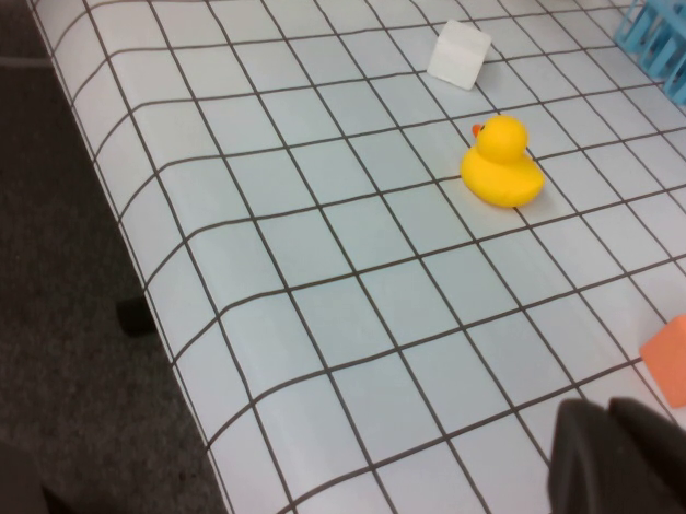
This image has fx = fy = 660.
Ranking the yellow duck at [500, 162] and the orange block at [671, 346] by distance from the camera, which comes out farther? The yellow duck
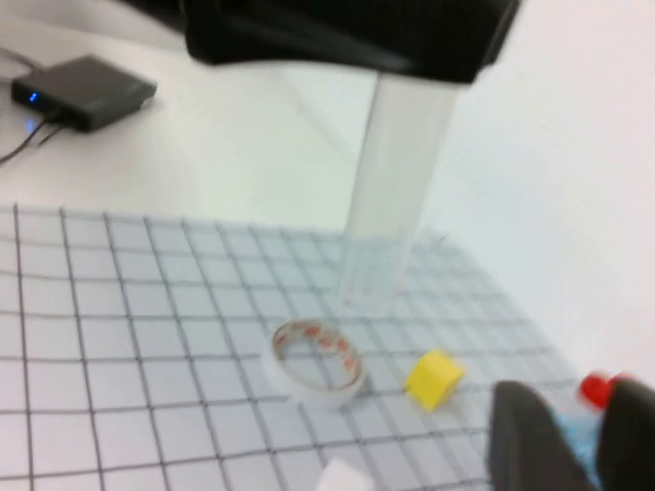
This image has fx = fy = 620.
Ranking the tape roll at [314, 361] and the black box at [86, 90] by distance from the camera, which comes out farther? The black box
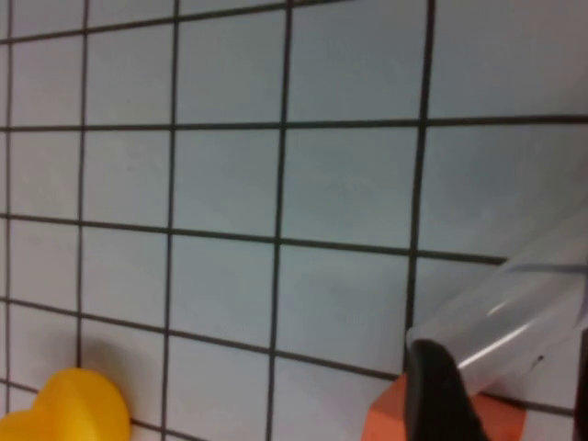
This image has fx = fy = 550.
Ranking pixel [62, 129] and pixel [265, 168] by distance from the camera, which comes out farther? Pixel [62, 129]
